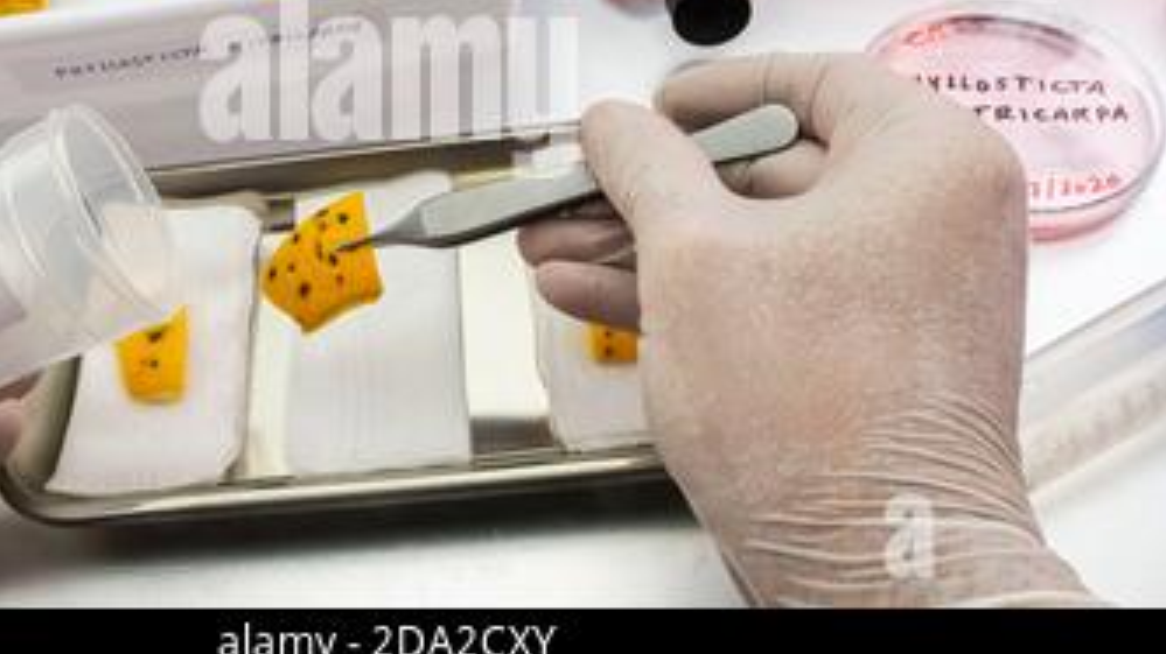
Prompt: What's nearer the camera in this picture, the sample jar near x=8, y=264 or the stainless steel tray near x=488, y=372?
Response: the sample jar

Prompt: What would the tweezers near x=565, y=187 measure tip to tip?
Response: 12.8cm

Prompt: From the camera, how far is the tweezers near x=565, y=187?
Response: 43.8cm

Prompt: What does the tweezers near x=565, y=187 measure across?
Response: 1.0cm

